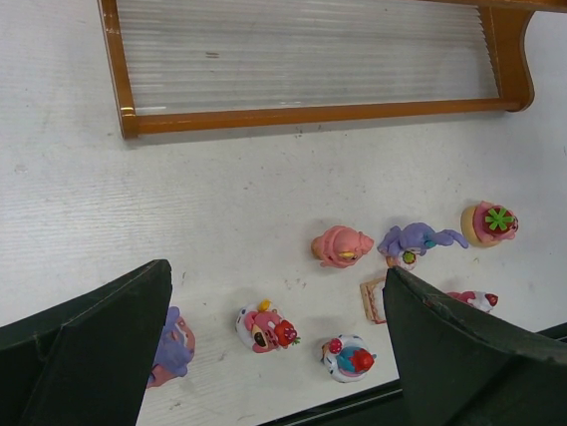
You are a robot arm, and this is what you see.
Query: Relative to the gripper, which way, left or right in the camera view, is the purple bunny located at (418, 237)'s sideways misalignment?
Result: right
Query: From the wrist camera's view, which side of the pink figurine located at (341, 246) faces away from the gripper: right or left?
Result: right
Query: Which edge of the photo, right or left, is the purple bunny nearer to?
Result: right
